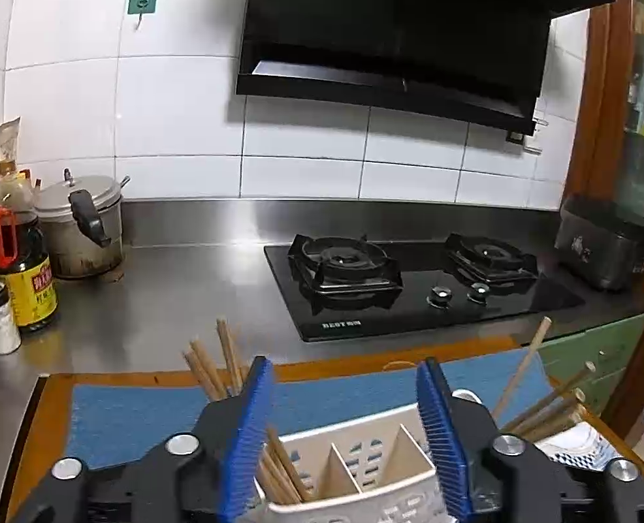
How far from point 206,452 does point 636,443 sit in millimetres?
1810

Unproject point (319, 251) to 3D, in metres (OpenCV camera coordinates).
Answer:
(-0.007, -0.022, 0.901)

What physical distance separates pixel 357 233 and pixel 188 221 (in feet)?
1.526

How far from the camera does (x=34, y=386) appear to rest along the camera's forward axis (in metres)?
0.461

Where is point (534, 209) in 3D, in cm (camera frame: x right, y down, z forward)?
(77.7, -19.5, 132.3)

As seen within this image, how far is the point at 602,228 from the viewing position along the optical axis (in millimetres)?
934

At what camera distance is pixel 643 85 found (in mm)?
972

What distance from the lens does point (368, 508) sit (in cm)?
23.2

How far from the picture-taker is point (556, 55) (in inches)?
43.20

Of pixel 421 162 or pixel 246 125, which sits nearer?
pixel 246 125

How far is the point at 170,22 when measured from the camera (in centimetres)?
79.4

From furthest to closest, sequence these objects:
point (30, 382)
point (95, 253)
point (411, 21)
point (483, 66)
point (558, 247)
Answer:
point (558, 247), point (483, 66), point (411, 21), point (95, 253), point (30, 382)

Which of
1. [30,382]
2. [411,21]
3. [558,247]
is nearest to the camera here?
[30,382]

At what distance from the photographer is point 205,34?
32.75 inches

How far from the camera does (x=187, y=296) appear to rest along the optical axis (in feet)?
2.517

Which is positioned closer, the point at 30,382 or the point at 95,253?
the point at 30,382

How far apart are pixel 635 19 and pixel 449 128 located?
2.959 ft

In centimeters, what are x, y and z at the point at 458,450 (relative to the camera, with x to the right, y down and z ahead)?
(3.1, 4.3, 8.1)

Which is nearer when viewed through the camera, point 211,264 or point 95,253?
point 95,253

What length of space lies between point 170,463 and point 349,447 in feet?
0.807

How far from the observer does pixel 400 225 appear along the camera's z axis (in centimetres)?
116.1

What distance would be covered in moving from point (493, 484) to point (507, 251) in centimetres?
108.5

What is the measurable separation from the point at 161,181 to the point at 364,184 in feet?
1.801
